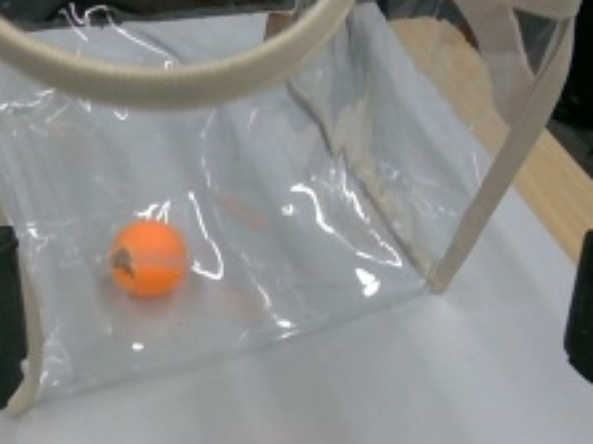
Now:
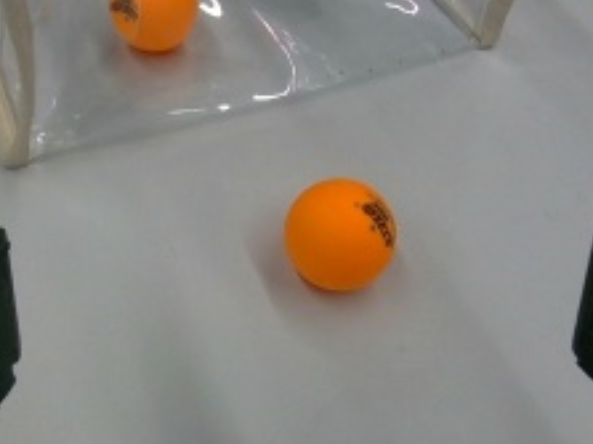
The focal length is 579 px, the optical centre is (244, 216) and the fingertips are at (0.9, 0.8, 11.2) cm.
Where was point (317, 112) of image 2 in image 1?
[284, 358]
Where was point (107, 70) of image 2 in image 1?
[106, 320]
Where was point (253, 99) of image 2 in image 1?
[230, 344]
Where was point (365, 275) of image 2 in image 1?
out of view
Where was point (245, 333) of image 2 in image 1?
out of view
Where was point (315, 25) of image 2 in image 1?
[289, 272]
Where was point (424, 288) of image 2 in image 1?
out of view
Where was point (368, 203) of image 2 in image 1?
out of view
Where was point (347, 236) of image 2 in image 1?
out of view
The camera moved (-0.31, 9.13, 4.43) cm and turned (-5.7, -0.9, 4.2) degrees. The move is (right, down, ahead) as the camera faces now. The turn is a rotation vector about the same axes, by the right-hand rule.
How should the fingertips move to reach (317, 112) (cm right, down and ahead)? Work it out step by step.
Match in image 1: (284, 358)
Lens distortion: small
With the camera's turn undone = (284, 358) rotated by (5.7, 0.9, -4.2) degrees = (300, 295)
Parallax in y = 295 - 112 = 183 px
Pixels from centre = 295 - 216 = 79 px
Depth = (focal length * move down - pixels from centre * move ahead) / parallax = (579 * 9.13 - 79 * 4.43) / 183 = (5286.27 - 349.97) / 183 = 4936.3 / 183 = 27.0 cm
Right of the camera = (x - centre x) * depth / focal length = (317 - 244) * 27.0 / 579 = 3.4 cm
Down from the camera = (y - centre y) * depth / focal length = (112 - 216) * 27.0 / 579 = -4.8 cm
Offset = (right, down, depth) - fingertips = (3.4, -4.8, 27.0) - (0.9, 0.8, 11.2) = (2.5, -5.6, 15.8) cm
Would closing now pinch that exact spot? no
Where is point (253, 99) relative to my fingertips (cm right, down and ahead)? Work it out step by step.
Match in image 1: (230, 344)
Lens distortion: small
With the camera's turn undone = (230, 344) rotated by (5.7, 0.9, -4.2) degrees = (246, 285)
Parallax in y = 285 - 99 = 186 px
Pixels from centre = 285 - 216 = 69 px
Depth = (focal length * move down - pixels from centre * move ahead) / parallax = (579 * 9.13 - 69 * 4.43) / 186 = (5286.27 - 305.67) / 186 = 4980.6 / 186 = 26.8 cm
Right of the camera = (x - centre x) * depth / focal length = (253 - 244) * 26.8 / 579 = 0.4 cm
Down from the camera = (y - centre y) * depth / focal length = (99 - 216) * 26.8 / 579 = -5.4 cm
Offset = (right, down, depth) - fingertips = (0.4, -5.4, 26.8) - (0.9, 0.8, 11.2) = (-0.5, -6.2, 15.6) cm
Would closing now pinch that exact spot? no
